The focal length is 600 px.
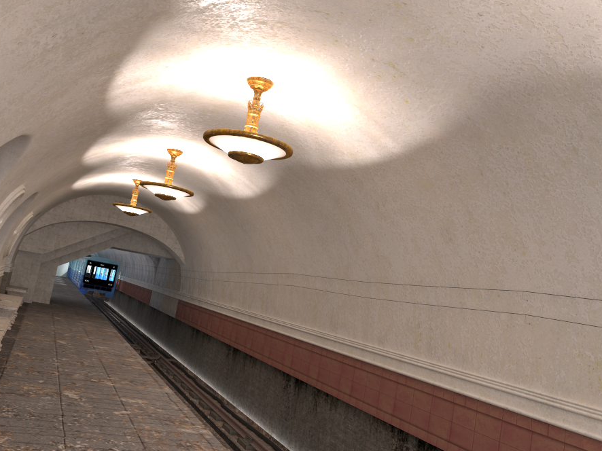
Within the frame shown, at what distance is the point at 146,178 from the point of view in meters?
15.1

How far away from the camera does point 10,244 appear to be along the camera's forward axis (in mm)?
13741

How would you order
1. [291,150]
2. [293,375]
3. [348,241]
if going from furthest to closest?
[293,375], [348,241], [291,150]

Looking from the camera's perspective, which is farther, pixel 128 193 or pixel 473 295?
pixel 128 193

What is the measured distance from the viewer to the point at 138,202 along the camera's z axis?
20.2 m

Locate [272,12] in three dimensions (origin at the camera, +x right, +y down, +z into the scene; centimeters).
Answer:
(-24, -174, 489)

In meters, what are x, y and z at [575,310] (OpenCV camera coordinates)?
(2.50, 0.77, 5.58)

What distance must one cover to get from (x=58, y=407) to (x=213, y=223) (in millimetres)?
8942

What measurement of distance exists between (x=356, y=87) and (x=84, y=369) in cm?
648

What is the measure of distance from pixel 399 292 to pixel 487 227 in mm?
2187

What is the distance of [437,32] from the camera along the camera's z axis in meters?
4.77

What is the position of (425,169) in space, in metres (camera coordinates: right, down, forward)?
(1.38, -0.62, 6.73)

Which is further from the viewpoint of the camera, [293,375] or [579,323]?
[293,375]

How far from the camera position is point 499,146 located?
18.4ft

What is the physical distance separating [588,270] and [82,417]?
17.7 feet

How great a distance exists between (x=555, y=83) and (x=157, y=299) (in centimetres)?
2234

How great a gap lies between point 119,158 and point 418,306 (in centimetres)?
713

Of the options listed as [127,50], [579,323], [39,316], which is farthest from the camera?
[39,316]

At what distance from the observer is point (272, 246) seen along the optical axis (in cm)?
1242

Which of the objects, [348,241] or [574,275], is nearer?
[574,275]

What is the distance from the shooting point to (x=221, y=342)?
52.6 feet

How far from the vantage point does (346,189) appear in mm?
8499

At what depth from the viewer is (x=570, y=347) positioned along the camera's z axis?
565 centimetres
